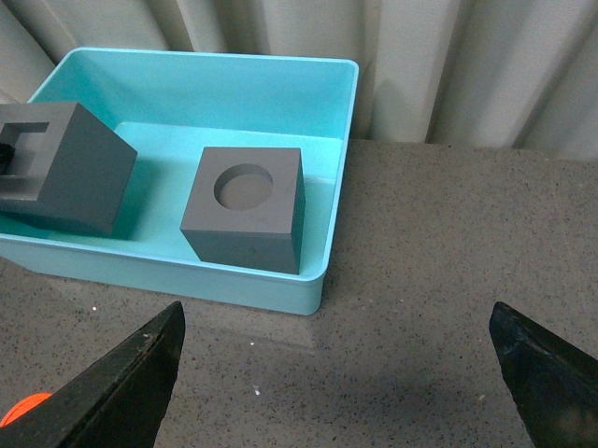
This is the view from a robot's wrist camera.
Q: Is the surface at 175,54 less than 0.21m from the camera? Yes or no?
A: No
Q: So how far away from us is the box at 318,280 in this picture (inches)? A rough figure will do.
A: The box at 318,280 sits about 10in away.
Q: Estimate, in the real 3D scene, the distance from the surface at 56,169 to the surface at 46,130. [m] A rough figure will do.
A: Just about 0.05m.
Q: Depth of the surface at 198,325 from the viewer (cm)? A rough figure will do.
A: I'd say 33cm.
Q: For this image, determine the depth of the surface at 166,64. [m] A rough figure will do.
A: 0.40m or so.
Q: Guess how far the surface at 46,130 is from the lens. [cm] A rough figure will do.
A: It's roughly 32cm from the lens.
